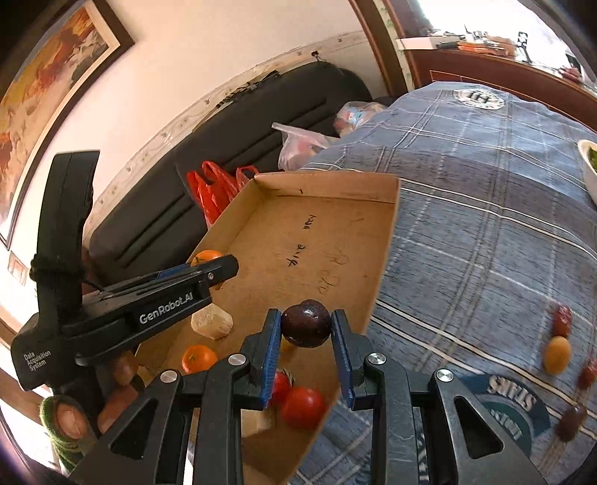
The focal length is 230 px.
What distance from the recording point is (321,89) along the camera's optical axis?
0.904 metres

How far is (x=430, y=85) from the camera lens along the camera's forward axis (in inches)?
15.58

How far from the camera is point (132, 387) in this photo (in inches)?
3.58

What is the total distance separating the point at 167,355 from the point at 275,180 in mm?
263

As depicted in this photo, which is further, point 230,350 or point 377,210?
point 377,210

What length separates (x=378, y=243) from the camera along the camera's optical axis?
8.34 inches

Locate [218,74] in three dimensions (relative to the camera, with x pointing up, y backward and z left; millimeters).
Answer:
(974, -872, 462)

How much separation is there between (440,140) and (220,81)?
118.8 centimetres

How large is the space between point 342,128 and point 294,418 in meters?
1.007

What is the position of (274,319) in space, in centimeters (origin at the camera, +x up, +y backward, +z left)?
(-3.1, -10.9, 1.5)

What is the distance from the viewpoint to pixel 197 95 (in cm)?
90.2

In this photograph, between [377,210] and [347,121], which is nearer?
[377,210]

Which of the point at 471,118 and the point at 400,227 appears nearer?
the point at 400,227

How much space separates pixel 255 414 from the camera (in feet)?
0.431

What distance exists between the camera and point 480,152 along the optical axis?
0.222m

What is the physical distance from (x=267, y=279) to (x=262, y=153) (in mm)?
901

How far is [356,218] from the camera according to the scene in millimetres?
240
